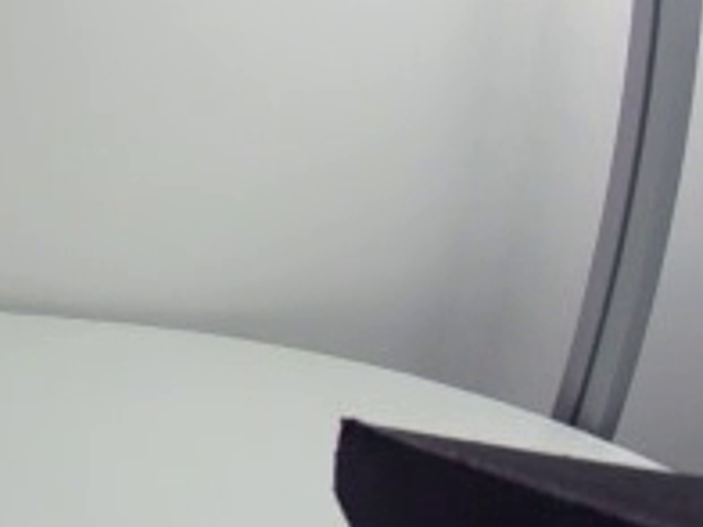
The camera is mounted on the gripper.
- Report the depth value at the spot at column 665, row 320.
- 41.4 inches.
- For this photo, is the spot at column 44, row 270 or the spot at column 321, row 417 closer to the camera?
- The spot at column 321, row 417.
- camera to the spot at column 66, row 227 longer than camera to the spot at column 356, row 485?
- Yep.
